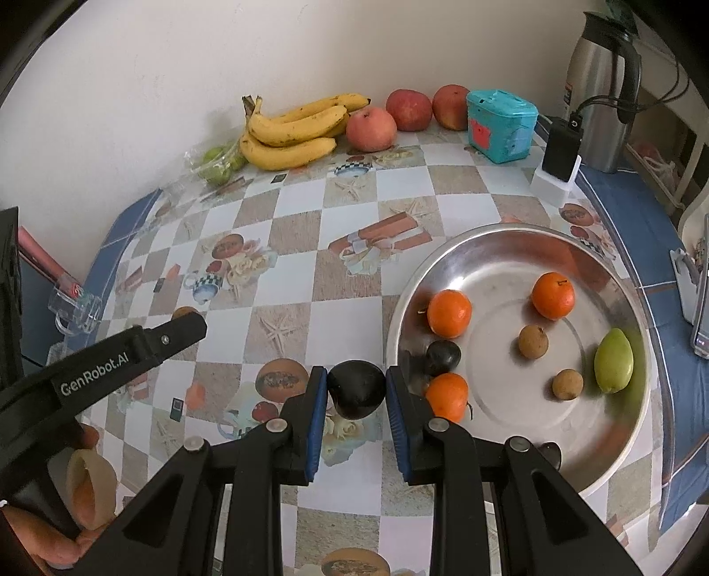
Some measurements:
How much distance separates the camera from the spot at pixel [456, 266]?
21.7 centimeters.
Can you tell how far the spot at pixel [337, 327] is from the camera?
23.6 centimeters.
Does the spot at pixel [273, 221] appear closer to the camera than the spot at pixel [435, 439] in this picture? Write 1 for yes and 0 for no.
0
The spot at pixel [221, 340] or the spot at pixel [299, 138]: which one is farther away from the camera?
The spot at pixel [299, 138].
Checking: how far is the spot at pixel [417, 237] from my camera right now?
25.9 centimeters.
